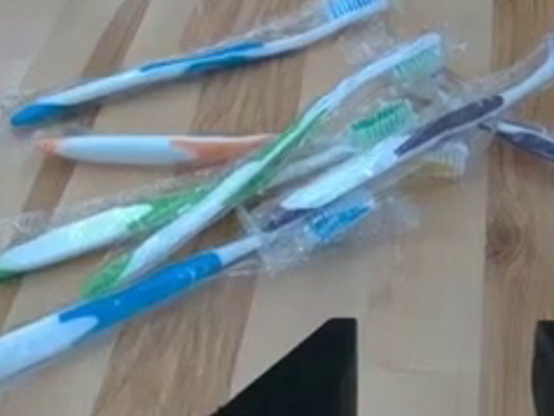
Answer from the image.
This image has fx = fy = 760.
What is the direct line distance between the spot at [75, 199] and the toothbrushes at pixel [305, 181] (cm)? Leave out the unit.
9.8
What's the camera's distance to the toothbrushes at pixel [305, 181] (cm)? Leave out the unit.
30.3
depth from camera for the spot at [75, 199]
[cm] Leave out the unit.
32.9
Depth estimate for the spot at [391, 393], please. [cm] Leave out the unit.
26.3
What distance separates the spot at [305, 225] from the camera (cm)? Leave out the unit.
28.9
From where this photo was taken, how far away is the spot at [52, 312] (cm)? Leave out the unit.
29.3
Give the 3D distance separating the spot at [464, 192] and the spot at [391, 393]. [cm] Leave out the unit.
9.5
